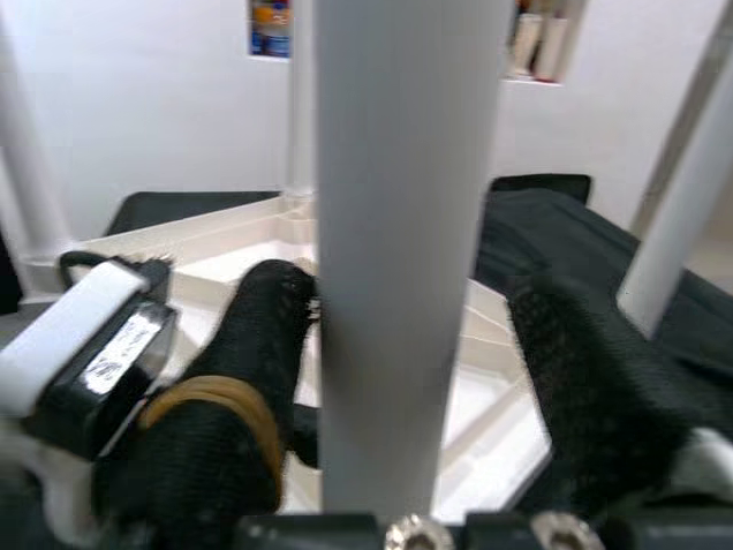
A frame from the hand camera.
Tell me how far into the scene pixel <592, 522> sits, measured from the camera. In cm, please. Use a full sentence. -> The camera is separated from pixel <592, 522> by 6.8 cm.
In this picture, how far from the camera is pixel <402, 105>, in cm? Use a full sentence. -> In camera coordinates, pixel <402, 105> has a depth of 6.7 cm.
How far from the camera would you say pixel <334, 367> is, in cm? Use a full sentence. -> Measured from the camera, pixel <334, 367> is 9.3 cm away.
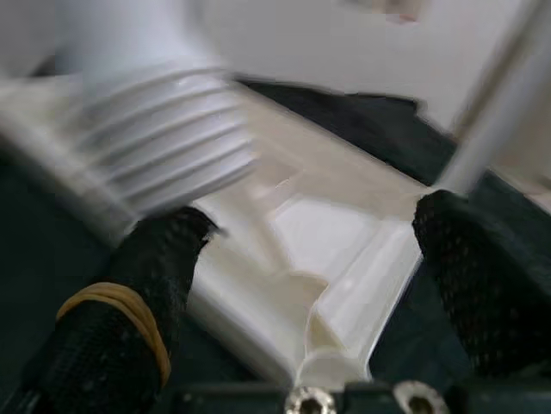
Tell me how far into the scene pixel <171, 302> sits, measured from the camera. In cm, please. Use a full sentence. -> The camera is separated from pixel <171, 302> by 7.0 cm.
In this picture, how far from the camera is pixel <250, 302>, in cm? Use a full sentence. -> In camera coordinates, pixel <250, 302> has a depth of 26.4 cm.
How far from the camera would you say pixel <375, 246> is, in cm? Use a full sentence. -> Measured from the camera, pixel <375, 246> is 37.1 cm away.
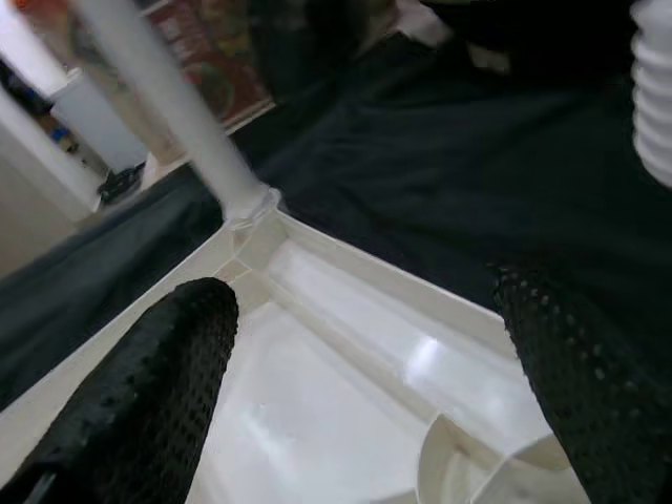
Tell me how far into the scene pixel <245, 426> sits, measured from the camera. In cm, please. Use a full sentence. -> The camera is separated from pixel <245, 426> by 23.0 cm.
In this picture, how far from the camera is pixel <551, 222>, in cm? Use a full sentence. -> In camera coordinates, pixel <551, 222> has a depth of 25.7 cm.
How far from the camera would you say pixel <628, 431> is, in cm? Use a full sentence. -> Measured from the camera, pixel <628, 431> is 6.0 cm away.
